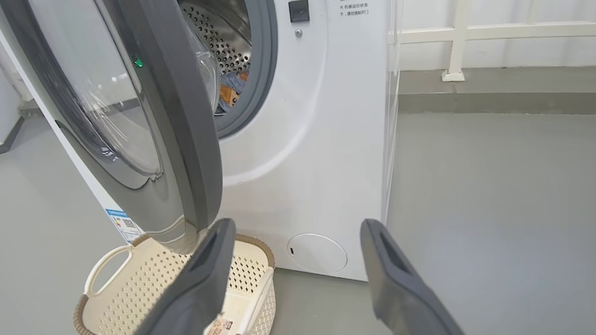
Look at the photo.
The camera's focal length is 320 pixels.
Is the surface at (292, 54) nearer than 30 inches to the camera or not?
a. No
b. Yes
b
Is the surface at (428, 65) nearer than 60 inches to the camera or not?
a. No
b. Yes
b
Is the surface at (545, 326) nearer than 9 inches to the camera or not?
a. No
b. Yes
a
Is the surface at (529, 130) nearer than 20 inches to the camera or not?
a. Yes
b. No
b
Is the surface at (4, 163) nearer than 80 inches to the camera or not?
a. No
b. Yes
b
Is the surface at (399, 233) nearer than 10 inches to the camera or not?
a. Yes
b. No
b
